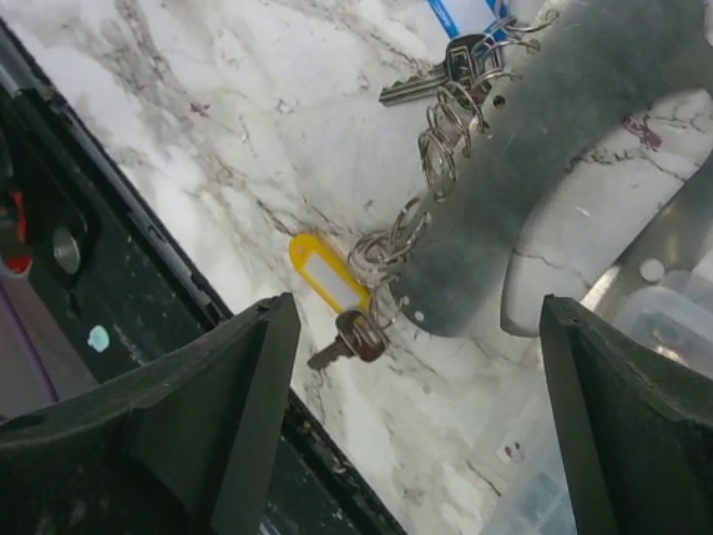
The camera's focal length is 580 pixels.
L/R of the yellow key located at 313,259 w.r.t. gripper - Left
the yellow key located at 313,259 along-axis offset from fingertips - 7.7 cm
